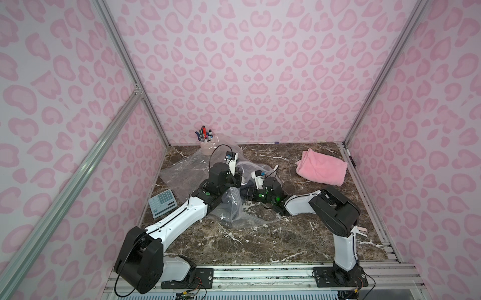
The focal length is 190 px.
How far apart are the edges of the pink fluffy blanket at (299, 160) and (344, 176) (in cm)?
25.4
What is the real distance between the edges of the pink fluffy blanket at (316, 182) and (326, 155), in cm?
19.0
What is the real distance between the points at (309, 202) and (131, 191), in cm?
83.0
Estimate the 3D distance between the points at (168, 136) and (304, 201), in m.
0.979
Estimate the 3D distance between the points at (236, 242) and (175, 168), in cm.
55.8
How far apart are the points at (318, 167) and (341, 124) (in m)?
0.337
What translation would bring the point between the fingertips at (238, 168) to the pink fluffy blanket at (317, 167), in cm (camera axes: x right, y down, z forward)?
43.4, 0.5, 22.2
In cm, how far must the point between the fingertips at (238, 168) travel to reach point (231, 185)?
16.7
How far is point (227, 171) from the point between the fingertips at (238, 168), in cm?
20.4
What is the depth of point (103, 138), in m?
0.712
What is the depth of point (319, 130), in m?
1.200
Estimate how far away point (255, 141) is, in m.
1.264
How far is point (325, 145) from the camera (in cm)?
123.4
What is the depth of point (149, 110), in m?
1.034
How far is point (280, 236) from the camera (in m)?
0.858
